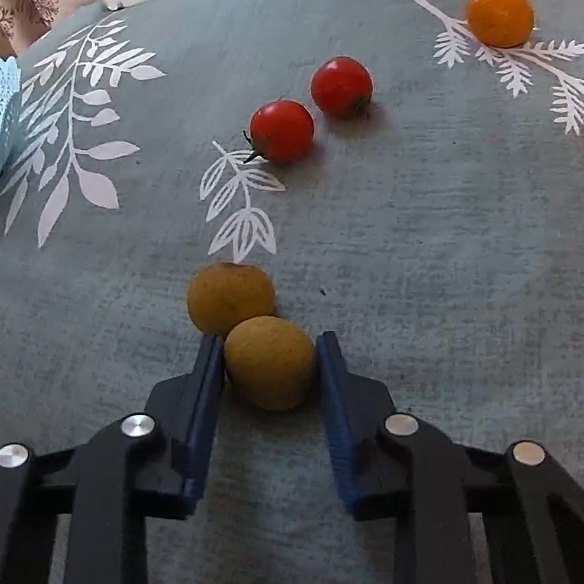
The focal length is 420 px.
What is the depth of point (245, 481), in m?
0.10
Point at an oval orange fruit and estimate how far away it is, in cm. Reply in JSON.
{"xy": [500, 14], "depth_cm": 17.8}
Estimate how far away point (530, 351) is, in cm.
10.6
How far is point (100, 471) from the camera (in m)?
0.06
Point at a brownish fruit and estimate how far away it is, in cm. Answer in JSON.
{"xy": [267, 353], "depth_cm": 10.9}
